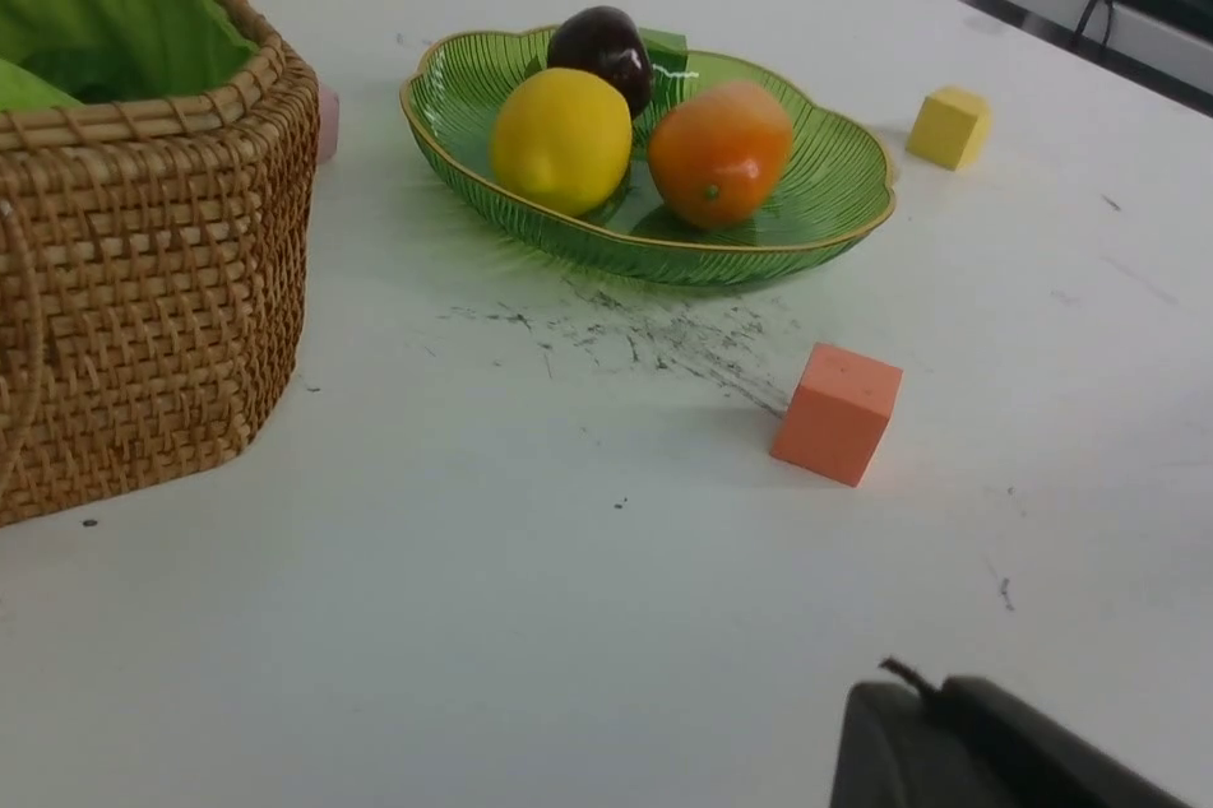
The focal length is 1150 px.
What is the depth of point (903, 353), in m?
0.512
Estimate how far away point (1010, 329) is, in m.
0.544
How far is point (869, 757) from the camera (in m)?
0.105
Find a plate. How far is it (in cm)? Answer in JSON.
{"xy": [830, 205], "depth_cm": 56.4}
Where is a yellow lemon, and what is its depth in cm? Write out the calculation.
Location: (559, 148)
Opposite edges: (499, 112), (628, 164)
Size in the image = sqrt((628 - 499)^2 + (164 - 112)^2) = 139 px
Real size: about 6.4 cm
Depth = focal length * real size / size in the image = 1150 * 6.4 / 139 = 52.9 cm
